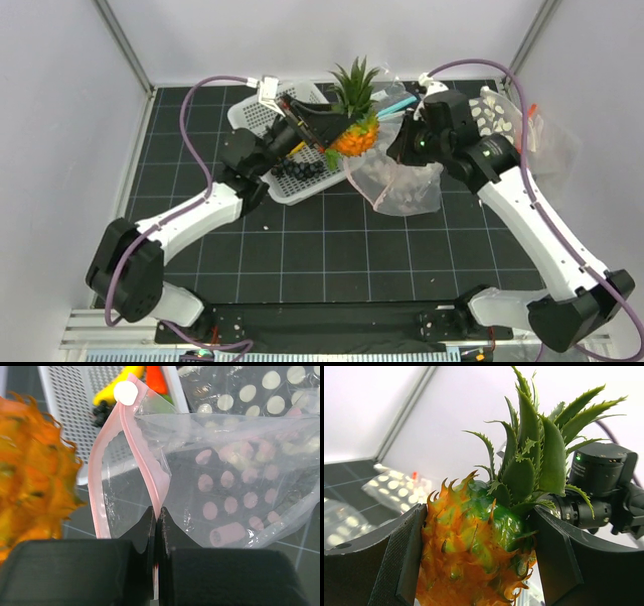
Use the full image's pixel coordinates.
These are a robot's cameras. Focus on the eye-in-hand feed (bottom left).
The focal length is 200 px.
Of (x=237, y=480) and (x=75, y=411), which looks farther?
(x=75, y=411)

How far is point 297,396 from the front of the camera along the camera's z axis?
1.037ft

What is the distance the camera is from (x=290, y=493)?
32.1cm

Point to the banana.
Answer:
(111, 391)

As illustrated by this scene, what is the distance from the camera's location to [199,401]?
34.1cm

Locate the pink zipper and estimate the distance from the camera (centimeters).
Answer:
[145, 461], 14.0 centimeters

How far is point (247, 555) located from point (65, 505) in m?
0.097

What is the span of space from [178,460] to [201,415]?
0.282 ft

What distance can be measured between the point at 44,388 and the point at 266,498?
0.472 m

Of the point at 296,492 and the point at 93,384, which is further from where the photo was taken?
the point at 93,384

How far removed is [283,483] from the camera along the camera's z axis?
32.5 centimetres

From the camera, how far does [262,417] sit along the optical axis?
32.4 centimetres

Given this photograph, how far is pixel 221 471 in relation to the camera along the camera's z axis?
1.073 ft

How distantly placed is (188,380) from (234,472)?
7.05 inches

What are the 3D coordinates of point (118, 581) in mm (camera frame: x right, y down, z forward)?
(-7, 16, 32)

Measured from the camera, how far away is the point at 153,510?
0.126m

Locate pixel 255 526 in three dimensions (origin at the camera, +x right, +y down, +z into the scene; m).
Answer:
(0.158, 0.068, 0.323)

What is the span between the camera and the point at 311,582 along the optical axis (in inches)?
13.07

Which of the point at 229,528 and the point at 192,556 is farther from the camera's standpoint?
the point at 229,528
